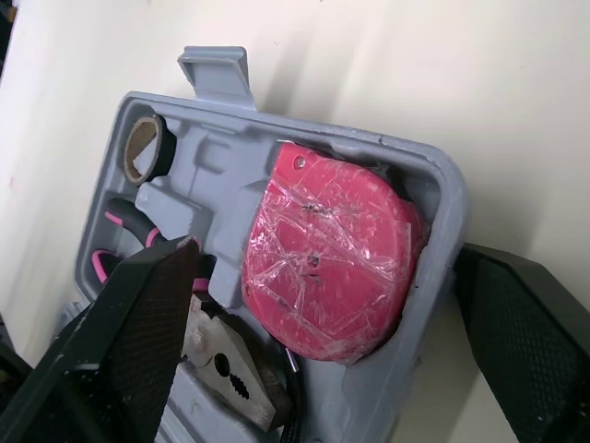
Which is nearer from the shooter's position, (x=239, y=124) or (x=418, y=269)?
(x=418, y=269)

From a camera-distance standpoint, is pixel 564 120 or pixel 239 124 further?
pixel 239 124

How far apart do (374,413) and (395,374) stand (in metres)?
0.012

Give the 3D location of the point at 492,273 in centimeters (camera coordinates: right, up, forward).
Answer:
(4.2, -1.0, 7.7)

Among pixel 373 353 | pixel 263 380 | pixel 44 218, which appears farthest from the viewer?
pixel 44 218

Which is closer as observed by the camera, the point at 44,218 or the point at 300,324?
the point at 300,324

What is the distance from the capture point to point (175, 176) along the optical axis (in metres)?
0.171

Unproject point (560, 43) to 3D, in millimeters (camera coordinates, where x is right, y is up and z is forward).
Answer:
(63, 44, 86)

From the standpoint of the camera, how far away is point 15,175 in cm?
42.5

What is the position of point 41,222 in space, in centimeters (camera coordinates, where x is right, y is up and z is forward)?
(-23.9, 0.3, 33.6)

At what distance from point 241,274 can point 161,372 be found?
0.193 ft

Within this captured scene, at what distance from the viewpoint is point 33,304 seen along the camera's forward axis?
323mm

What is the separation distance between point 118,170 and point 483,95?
0.603 feet

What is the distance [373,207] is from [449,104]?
0.038m

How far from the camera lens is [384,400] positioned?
8.6 centimetres

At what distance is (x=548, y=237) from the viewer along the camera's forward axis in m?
0.081

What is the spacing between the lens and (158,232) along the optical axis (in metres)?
0.165

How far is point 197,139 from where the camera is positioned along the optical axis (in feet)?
0.528

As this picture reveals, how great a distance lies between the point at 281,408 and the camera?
0.367 ft

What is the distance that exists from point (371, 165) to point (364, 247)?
0.024 meters

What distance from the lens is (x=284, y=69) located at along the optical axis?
144mm

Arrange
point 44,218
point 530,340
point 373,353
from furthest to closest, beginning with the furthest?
point 44,218 > point 373,353 > point 530,340
